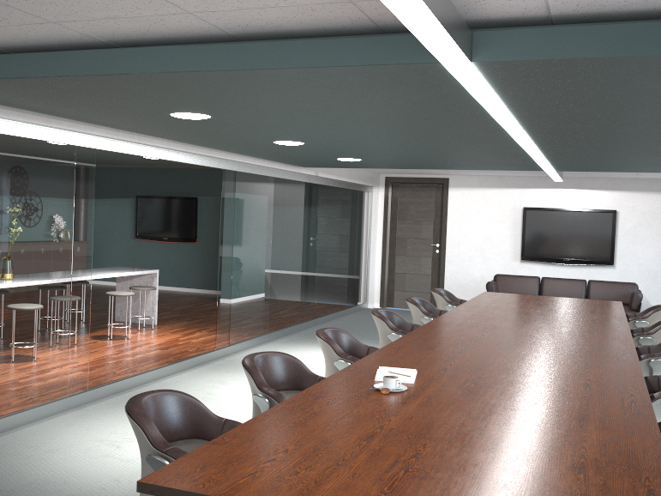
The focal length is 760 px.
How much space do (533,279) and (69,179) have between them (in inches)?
294

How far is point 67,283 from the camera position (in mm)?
5284

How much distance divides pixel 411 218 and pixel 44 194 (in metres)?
8.01

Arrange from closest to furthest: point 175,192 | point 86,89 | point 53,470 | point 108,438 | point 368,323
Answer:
point 86,89, point 53,470, point 108,438, point 368,323, point 175,192

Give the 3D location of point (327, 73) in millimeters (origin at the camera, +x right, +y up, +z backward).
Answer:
(-15, 716, -3112)

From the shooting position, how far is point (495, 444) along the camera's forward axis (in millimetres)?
2577

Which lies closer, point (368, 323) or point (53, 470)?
point (53, 470)

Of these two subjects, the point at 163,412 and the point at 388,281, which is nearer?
the point at 163,412

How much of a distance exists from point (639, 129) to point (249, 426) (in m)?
3.11

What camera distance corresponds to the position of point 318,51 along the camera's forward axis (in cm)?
300

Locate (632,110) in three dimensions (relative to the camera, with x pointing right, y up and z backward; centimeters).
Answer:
(149, 68, -382)

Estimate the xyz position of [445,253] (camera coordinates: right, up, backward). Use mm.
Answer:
(1813, -87, -12123)

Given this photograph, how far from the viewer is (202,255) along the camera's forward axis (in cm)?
1356

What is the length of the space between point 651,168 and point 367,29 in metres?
5.24

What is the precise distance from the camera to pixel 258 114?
4.46 metres

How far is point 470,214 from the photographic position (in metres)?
12.0

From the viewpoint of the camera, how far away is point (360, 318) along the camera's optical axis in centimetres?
1105

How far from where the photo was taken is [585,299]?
7.93 metres

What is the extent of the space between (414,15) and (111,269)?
302 inches

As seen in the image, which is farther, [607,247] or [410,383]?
[607,247]

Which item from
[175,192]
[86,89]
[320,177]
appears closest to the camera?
[86,89]

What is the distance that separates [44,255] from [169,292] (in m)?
8.51

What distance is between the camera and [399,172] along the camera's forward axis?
12034mm
